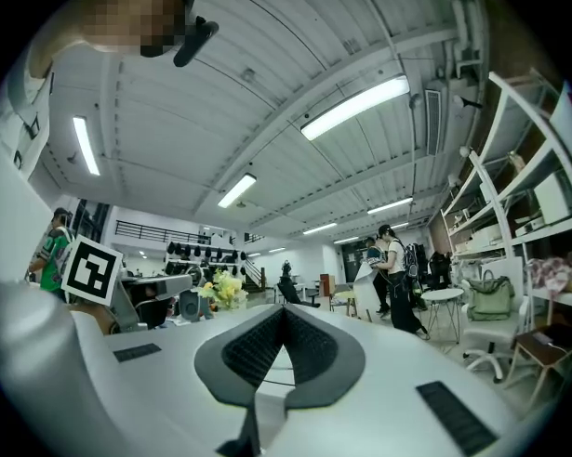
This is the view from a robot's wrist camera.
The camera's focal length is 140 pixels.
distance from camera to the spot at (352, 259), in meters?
4.849 meters
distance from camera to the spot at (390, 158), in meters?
2.091 meters
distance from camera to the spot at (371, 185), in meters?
2.935 meters
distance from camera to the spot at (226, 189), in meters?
2.756 meters
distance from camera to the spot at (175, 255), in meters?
2.546 meters
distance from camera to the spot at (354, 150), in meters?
1.994 meters
